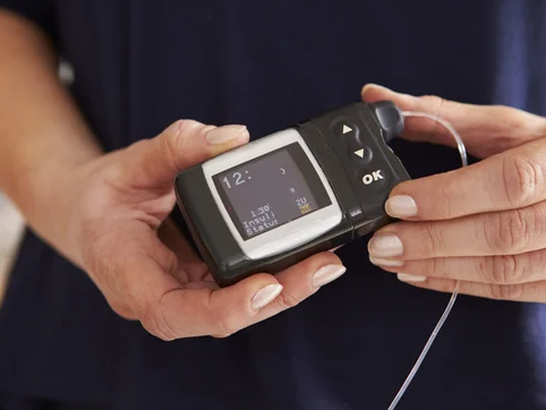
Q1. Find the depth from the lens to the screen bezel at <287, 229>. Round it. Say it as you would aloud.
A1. thirty-six centimetres

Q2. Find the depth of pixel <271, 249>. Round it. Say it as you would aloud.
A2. thirty-five centimetres

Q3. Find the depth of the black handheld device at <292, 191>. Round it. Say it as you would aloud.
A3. thirty-seven centimetres

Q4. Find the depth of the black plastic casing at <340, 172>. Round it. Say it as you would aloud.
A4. thirty-seven centimetres

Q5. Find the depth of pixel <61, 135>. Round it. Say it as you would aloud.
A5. forty-three centimetres

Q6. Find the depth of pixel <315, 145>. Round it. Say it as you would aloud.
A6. thirty-seven centimetres

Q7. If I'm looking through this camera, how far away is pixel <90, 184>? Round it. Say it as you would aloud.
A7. forty centimetres

